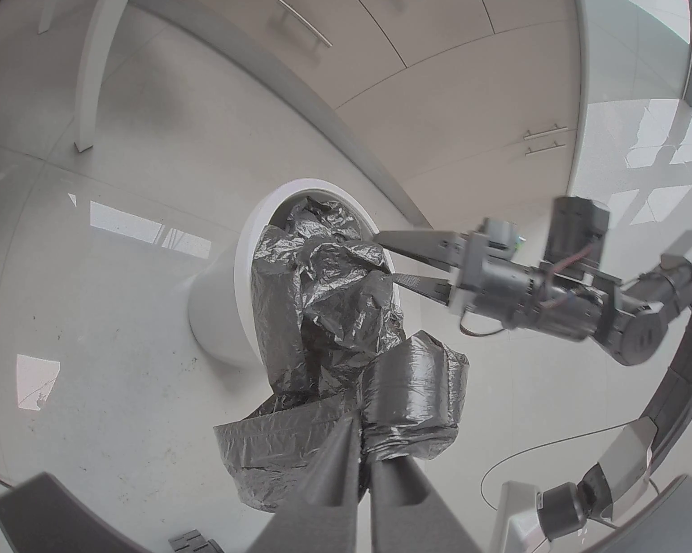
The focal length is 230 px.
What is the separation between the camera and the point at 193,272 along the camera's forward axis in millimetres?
336

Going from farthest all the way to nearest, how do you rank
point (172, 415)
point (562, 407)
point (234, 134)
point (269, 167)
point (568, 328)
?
point (562, 407), point (269, 167), point (234, 134), point (172, 415), point (568, 328)

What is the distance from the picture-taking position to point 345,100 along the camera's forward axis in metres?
0.539

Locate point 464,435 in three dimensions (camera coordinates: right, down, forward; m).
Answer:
(0.505, 0.678, 0.785)

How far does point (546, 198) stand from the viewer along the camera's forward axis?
0.797m

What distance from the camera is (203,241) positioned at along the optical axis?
1.182 feet

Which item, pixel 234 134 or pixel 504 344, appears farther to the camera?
pixel 504 344

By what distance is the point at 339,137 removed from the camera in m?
0.718

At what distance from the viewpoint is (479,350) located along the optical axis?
0.866 m

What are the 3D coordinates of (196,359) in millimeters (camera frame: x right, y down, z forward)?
(-231, 123, 309)

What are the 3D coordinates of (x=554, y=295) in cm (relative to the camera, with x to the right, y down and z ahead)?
(17.9, 1.3, 15.5)

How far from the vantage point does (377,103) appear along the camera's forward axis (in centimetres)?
54.1

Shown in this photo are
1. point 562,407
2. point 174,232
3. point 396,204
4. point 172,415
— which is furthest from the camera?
point 396,204

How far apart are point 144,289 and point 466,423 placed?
3.721 feet

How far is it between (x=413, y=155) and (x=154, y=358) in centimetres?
84.1

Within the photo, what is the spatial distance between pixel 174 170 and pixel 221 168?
0.311ft

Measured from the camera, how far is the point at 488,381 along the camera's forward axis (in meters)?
0.800

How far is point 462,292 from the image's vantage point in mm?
170

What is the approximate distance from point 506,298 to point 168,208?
0.465 metres

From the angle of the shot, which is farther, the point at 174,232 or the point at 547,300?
the point at 174,232

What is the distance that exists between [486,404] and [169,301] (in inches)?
42.74

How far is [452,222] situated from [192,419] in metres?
1.210

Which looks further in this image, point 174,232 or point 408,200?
point 408,200
